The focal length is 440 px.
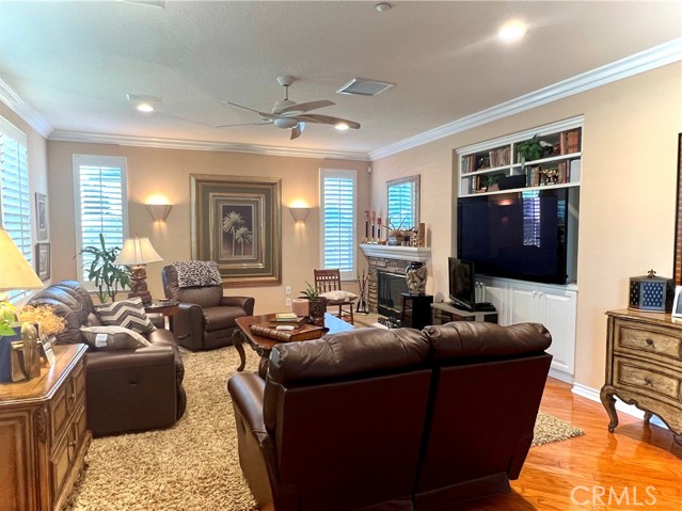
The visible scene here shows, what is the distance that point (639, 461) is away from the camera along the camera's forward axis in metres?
2.81

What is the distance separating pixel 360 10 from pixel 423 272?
12.9ft

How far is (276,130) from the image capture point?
5757 millimetres

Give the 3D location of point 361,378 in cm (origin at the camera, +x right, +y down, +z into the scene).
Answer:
(9, 52, 186)

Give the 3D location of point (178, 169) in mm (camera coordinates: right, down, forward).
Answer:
(-2392, -1274, 6509)

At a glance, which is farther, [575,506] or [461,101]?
[461,101]

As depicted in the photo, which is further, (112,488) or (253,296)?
(253,296)

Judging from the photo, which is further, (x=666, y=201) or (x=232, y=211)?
(x=232, y=211)

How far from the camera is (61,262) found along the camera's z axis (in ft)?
19.7

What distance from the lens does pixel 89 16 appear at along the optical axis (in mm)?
2692

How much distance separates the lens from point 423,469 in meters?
2.17

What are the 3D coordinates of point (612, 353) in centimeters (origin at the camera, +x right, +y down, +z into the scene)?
(197, 72, 322)

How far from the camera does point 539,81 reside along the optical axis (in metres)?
3.94

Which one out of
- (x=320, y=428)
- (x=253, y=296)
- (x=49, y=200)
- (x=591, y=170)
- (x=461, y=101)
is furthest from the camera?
(x=253, y=296)

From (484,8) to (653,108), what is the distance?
67.3 inches

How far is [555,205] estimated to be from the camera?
4.13 m

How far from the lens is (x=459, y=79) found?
152 inches

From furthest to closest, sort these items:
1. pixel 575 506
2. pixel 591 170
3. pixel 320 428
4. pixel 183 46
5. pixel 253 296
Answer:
1. pixel 253 296
2. pixel 591 170
3. pixel 183 46
4. pixel 575 506
5. pixel 320 428

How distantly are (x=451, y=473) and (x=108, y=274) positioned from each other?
511cm

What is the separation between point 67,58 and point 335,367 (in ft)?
10.7

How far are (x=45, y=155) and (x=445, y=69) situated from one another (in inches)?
203

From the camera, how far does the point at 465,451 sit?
2221 mm

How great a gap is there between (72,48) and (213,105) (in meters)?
1.55
